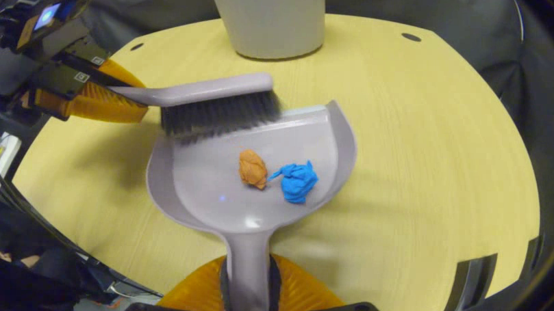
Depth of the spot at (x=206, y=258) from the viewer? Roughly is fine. 16 centimeters
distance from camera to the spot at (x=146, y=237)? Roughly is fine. 18 centimeters
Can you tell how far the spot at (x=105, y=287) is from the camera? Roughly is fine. 39 centimeters
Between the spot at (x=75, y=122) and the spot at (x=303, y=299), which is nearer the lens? The spot at (x=303, y=299)
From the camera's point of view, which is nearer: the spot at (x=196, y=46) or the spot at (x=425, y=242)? The spot at (x=425, y=242)
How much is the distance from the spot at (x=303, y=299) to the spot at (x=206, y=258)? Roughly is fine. 11 centimeters
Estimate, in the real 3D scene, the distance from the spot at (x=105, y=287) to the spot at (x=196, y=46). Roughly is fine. 83 centimeters
